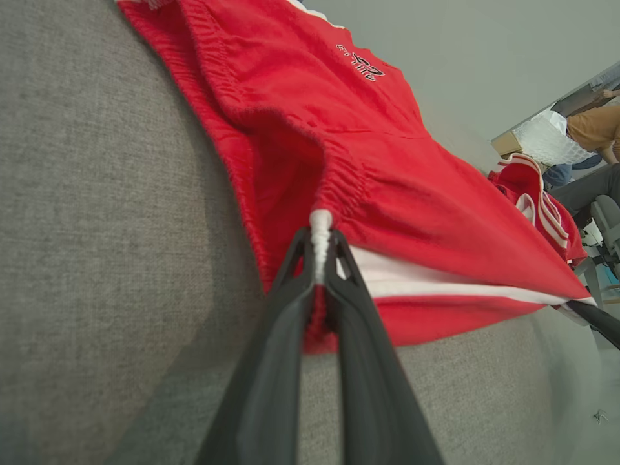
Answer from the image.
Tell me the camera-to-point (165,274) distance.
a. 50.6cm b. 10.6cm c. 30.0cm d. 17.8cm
b

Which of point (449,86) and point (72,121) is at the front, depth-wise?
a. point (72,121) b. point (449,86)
a

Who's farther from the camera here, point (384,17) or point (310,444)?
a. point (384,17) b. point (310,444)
a

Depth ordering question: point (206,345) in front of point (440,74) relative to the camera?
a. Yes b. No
a

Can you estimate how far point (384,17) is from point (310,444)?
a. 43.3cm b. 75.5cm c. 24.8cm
b

